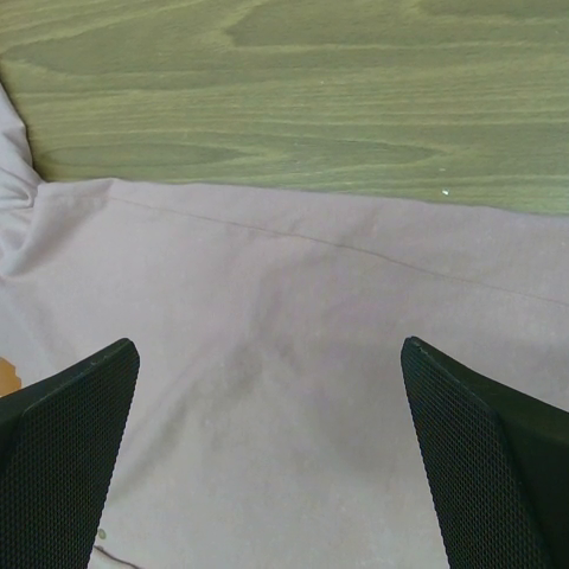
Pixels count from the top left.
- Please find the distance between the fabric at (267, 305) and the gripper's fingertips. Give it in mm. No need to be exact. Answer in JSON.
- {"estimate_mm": 111}
